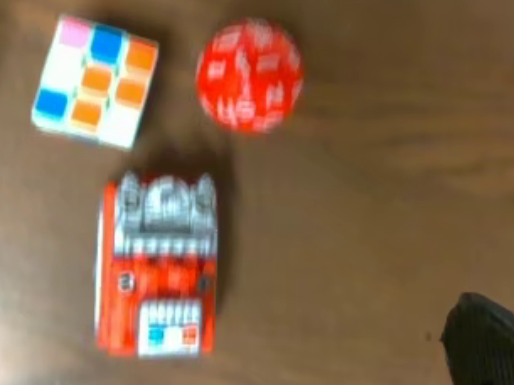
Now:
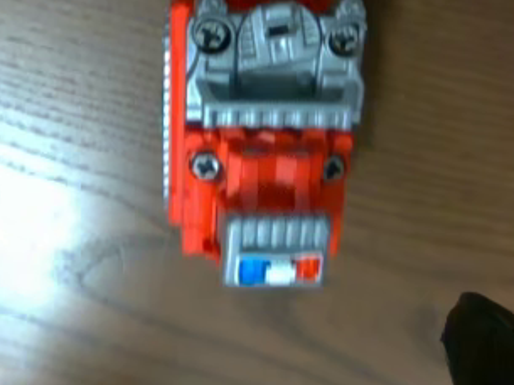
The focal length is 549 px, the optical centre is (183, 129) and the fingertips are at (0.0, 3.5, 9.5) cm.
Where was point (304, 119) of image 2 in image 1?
[183, 247]
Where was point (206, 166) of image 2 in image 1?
[125, 283]
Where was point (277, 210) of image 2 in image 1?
[169, 303]
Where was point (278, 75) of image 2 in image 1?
[168, 226]
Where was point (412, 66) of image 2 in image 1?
[254, 236]
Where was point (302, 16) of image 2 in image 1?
[180, 190]
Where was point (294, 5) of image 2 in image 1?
[174, 184]
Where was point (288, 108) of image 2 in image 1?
[174, 239]
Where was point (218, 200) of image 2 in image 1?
[133, 304]
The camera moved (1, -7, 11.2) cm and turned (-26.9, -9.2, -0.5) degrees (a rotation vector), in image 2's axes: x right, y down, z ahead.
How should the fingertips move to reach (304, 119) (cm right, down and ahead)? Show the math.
In image 1: (183, 247)
Lens distortion: small
Corrected for the turn = (183, 247) rotated by (26.9, 9.2, 0.5) degrees = (274, -16)
Parallax in y = -16 − 119 = -135 px
Pixels from centre = -16 − 129 = -145 px
Depth = (focal length × move down − pixels from centre × move ahead) ÷ parallax = (549 × (-7) − (-145) × 11.2) ÷ (-135) = (-3843 − (-1624)) ÷ (-135) = -2219 ÷ (-135) = 16.4 cm
Right of the camera = (x − centre x) × depth ÷ focal length = (304 − 183) × 16.4 ÷ 549 = 3.6 cm
Down from the camera = (y − centre y) × depth ÷ focal length = (119 − 129) × 16.4 ÷ 549 = -0.3 cm
From the fingertips = (right, down, depth) − fingertips = (3.6, -0.3, 16.4) − (0.0, 3.5, 9.5) = (3.6, -3.8, 6.9) cm
Between the fingers? no
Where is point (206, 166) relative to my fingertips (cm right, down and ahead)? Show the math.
In image 1: (125, 283)
Lens distortion: small
Corrected for the turn = (125, 283) rotated by (26.9, 9.2, 0.5) degrees = (215, 19)
Parallax in y = 19 − 166 = -147 px
Pixels from centre = 19 − 129 = -110 px
Depth = (focal length × move down − pixels from centre × move ahead) ÷ parallax = (549 × (-7) − (-110) × 11.2) ÷ (-147) = (-3843 − (-1232)) ÷ (-147) = -2611 ÷ (-147) = 17.8 cm
Right of the camera = (x − centre x) × depth ÷ focal length = (206 − 183) × 17.8 ÷ 549 = 0.7 cm
Down from the camera = (y − centre y) × depth ÷ focal length = (166 − 129) × 17.8 ÷ 549 = 1.2 cm
From the fingertips = (right, down, depth) − fingertips = (0.7, 1.2, 17.8) − (0.0, 3.5, 9.5) = (0.7, -2.3, 8.3) cm
Between the fingers? no
